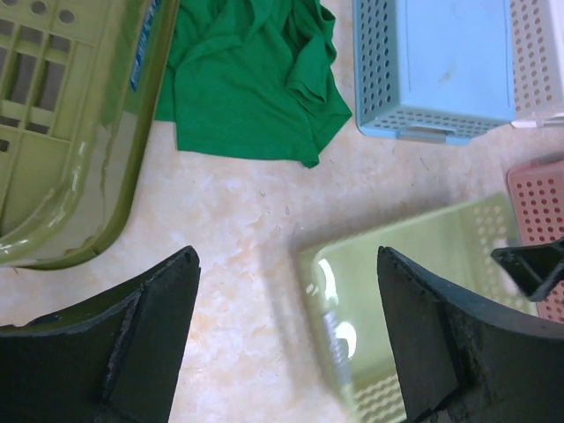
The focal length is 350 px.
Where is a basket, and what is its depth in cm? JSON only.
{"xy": [434, 63], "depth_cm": 41.5}
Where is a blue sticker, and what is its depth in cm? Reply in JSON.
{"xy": [147, 24], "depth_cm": 29.8}
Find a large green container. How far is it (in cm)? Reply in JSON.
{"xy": [83, 62], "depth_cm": 22.5}
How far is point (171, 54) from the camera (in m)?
0.39
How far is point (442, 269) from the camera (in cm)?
50.7
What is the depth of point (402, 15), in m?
0.40
